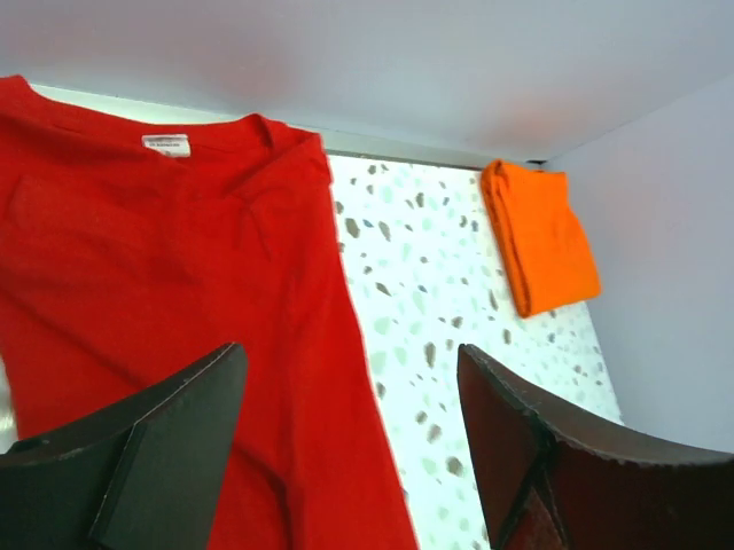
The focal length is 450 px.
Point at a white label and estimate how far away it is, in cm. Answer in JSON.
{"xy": [169, 143], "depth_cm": 29.6}
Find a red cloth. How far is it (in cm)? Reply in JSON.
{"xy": [146, 258], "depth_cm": 26.5}
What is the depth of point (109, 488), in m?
0.070
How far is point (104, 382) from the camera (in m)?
0.237
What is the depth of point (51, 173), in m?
0.240
